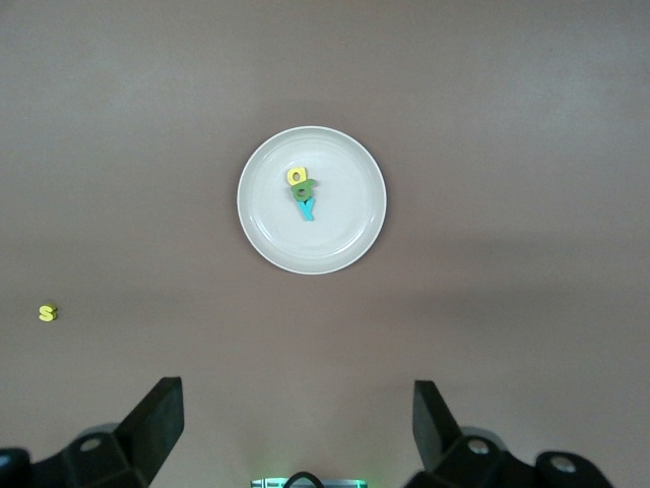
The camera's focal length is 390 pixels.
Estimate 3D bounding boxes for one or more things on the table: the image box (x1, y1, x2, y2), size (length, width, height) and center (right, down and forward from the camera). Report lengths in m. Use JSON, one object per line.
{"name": "white plate", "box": [238, 126, 387, 274], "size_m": [0.195, 0.194, 0.018], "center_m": [-0.017, -0.056, 0.539]}

